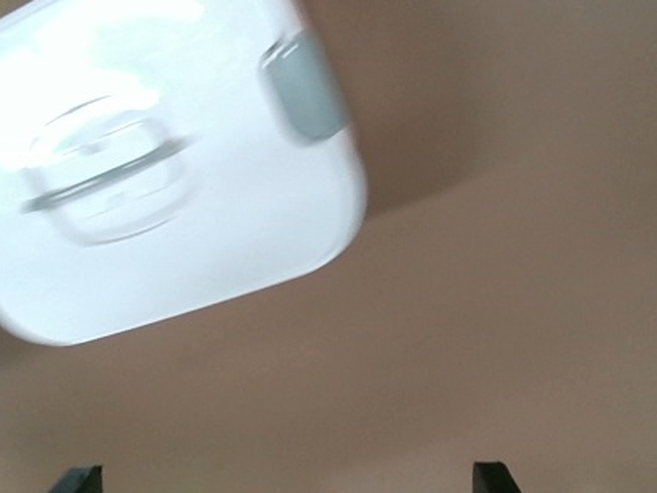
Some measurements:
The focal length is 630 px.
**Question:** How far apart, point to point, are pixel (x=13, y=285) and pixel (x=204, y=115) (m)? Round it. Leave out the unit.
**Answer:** 0.23

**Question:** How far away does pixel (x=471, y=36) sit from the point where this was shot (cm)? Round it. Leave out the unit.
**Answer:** 51

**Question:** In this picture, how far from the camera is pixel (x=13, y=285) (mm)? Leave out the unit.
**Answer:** 510

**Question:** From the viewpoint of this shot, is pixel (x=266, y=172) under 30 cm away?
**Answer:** No

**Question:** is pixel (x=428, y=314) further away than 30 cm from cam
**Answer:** Yes

